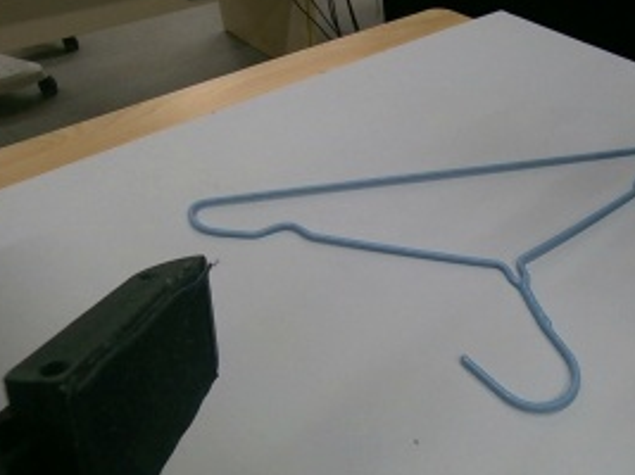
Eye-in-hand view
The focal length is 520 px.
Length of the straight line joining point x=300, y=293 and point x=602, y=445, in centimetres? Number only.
17.9
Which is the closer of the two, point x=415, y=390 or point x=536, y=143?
point x=415, y=390
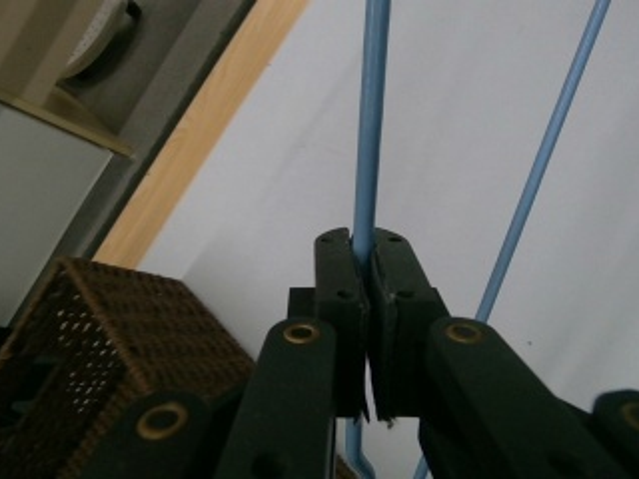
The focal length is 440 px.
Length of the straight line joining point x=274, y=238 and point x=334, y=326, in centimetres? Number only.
30.1
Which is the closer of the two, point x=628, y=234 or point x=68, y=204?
point x=628, y=234
